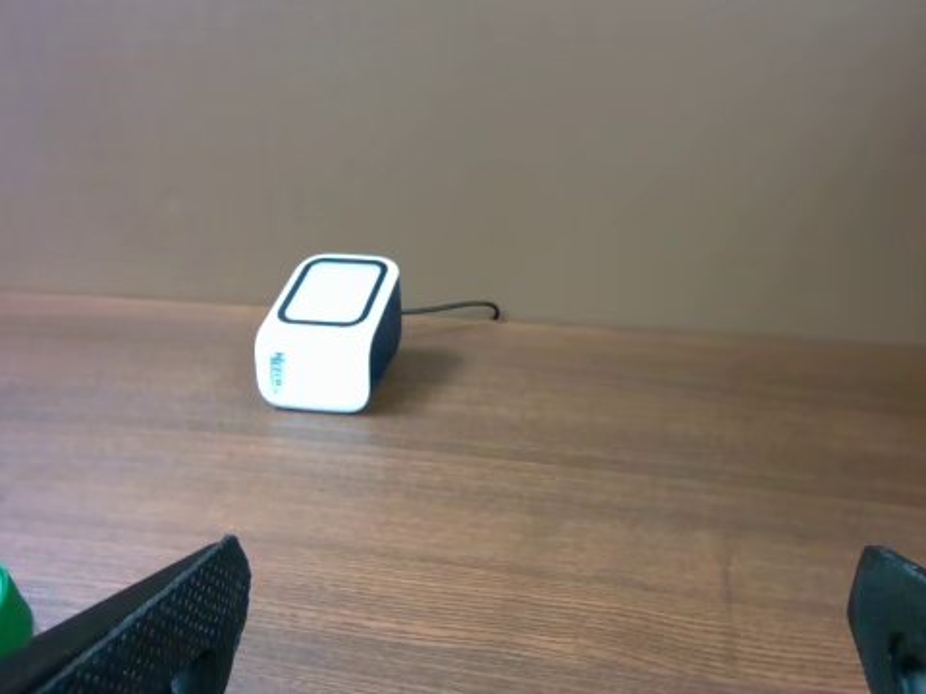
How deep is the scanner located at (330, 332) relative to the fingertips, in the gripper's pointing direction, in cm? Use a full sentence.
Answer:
The forward offset of the scanner located at (330, 332) from the gripper's fingertips along the gripper's pointing direction is 35.3 cm.
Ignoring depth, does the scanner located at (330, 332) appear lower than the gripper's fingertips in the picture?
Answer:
No.
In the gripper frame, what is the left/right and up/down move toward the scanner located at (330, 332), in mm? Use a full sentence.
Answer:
The alignment correction needed for the scanner located at (330, 332) in the gripper frame is 165 mm to the left and 113 mm down.
